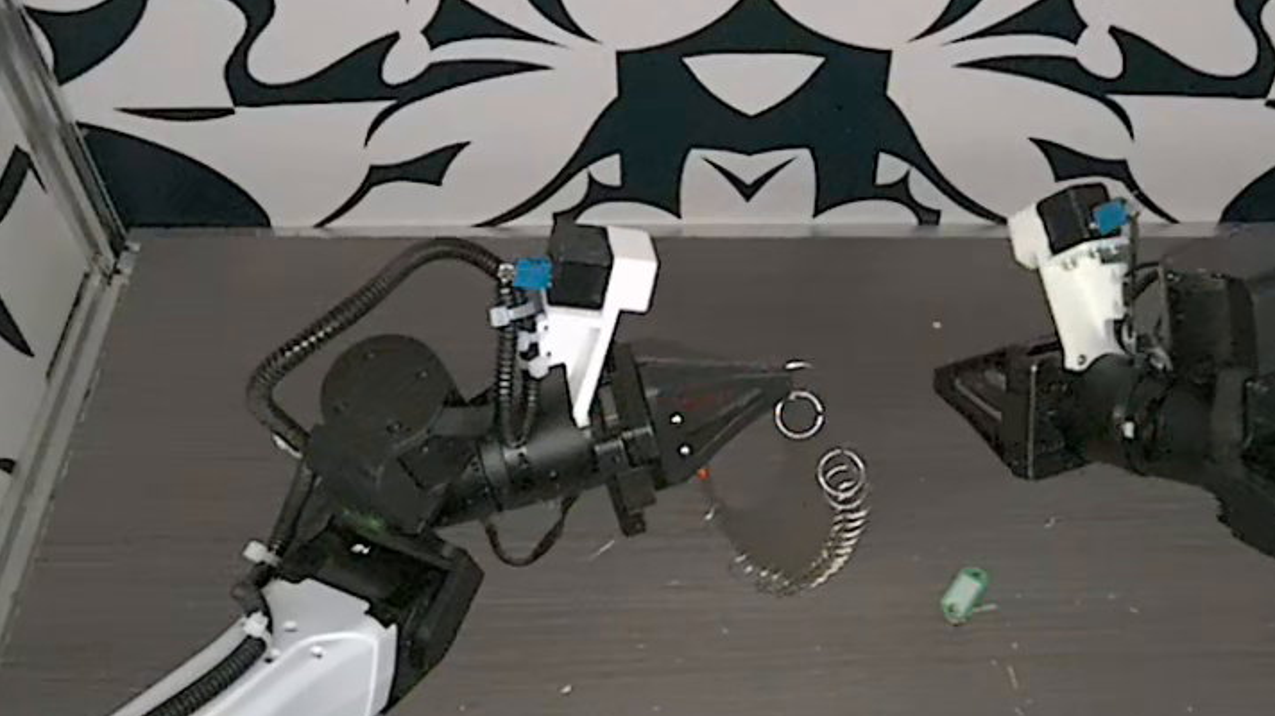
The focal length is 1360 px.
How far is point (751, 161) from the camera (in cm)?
123.4
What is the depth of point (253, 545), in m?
0.657
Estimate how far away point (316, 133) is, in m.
1.202
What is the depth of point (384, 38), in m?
1.137
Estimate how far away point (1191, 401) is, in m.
0.645
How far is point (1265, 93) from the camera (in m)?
1.183
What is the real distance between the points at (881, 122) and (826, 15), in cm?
12.3
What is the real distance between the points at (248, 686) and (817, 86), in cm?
78.2
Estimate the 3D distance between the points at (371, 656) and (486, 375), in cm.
13.4
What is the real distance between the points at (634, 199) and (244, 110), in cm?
35.4
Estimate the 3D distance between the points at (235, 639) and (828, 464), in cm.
29.9
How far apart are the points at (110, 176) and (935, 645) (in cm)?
83.6
